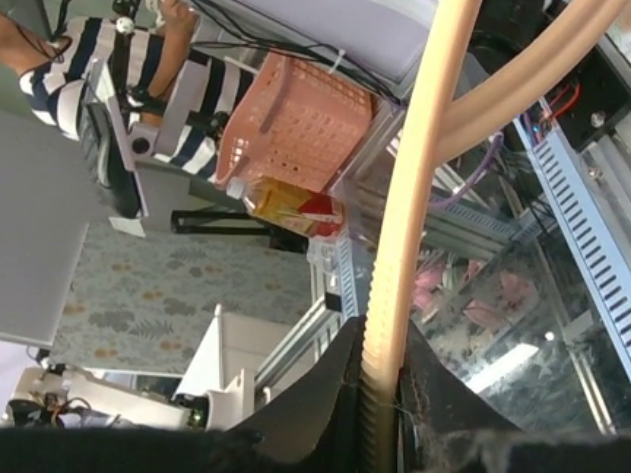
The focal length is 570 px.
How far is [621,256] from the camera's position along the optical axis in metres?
0.45

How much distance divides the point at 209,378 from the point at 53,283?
1.04 m

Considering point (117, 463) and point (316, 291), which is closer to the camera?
point (117, 463)

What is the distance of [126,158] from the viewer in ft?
2.11

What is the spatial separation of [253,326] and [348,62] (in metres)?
0.97

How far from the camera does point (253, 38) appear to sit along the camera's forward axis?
86.2 cm

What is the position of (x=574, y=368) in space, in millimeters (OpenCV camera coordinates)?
(216, 111, 456)

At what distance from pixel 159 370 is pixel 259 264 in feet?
2.31

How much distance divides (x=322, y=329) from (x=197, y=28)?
19.09 inches

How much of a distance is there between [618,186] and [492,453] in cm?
50.8

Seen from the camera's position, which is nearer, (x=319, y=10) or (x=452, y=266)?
(x=452, y=266)

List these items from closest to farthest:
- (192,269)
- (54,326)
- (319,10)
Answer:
(319,10) → (54,326) → (192,269)

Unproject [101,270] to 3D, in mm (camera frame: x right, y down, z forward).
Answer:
(-855, 137, 2410)

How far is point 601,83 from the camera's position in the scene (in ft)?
1.67

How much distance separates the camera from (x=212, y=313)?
241.7 cm

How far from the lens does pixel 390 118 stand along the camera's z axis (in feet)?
3.05

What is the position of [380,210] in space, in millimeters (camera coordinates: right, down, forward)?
(105, -41, 913)

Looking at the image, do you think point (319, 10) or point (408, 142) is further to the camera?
point (319, 10)

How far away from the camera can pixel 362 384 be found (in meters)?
0.08

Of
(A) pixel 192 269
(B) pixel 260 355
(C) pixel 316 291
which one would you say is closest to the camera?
(C) pixel 316 291

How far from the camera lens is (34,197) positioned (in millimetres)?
2495

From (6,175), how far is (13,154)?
0.13 metres

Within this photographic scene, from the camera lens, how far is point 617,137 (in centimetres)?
48.5
